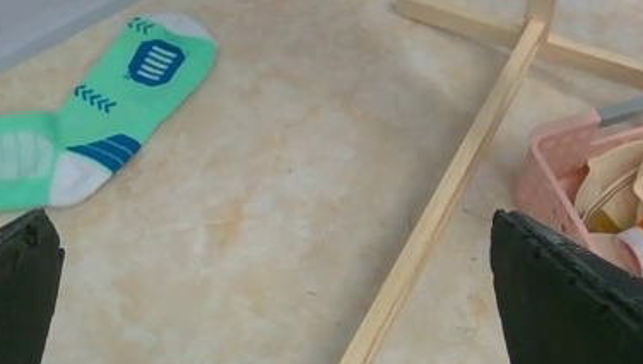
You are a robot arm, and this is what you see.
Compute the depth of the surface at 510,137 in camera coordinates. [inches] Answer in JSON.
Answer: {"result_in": 26.2}
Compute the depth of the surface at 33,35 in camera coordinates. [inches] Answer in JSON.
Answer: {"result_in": 27.1}
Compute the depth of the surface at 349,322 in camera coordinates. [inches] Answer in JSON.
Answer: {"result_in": 22.5}
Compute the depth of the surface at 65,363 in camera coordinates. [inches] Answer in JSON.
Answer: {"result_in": 21.2}
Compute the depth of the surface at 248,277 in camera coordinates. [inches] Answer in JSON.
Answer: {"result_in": 22.9}
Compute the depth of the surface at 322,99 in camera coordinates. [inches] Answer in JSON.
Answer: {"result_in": 26.5}
